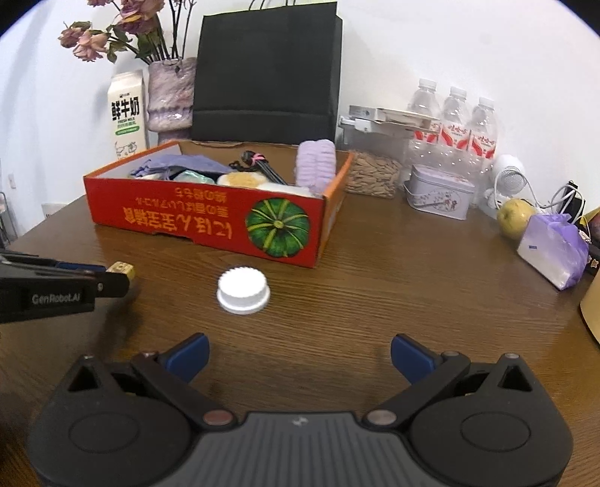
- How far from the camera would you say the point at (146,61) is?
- 36.3 centimetres
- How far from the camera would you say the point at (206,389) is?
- 14.9 centimetres
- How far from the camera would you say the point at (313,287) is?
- 23.5 centimetres
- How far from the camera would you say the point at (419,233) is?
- 34.0 centimetres
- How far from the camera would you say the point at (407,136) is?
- 36.6 centimetres
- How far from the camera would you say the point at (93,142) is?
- 60.3 centimetres
